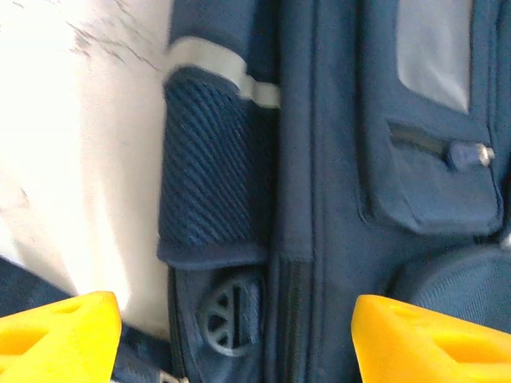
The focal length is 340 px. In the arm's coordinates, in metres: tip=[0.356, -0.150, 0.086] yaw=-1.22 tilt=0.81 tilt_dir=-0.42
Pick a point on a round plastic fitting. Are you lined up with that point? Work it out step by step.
Round plastic fitting: pixel (230, 315)
Where the gripper would land if lowered vertically: (176, 287)
Gap right in the picture ≈ 0.019 m
Gap up in the picture ≈ -0.011 m
Picture right, in the arm's axes = (cos(yaw), sin(yaw)) = (cos(-1.22), sin(-1.22)) = (0.344, -0.939)
Picture up, in the arm's axes = (-sin(yaw), cos(yaw)) = (0.939, 0.344)
Move = gap right × picture right + gap up × picture up = 0.019 × (0.344, -0.939) + (-0.011) × (0.939, 0.344) = (-0.004, -0.022) m
Target = tip + move = (0.356, -0.150) + (-0.004, -0.022) = (0.352, -0.172) m
Distance to move = √((-0.004)² + (-0.022)²) = 0.022 m
Lined up (within 0.02 m)? 0.022 ≥ 0.02, so no
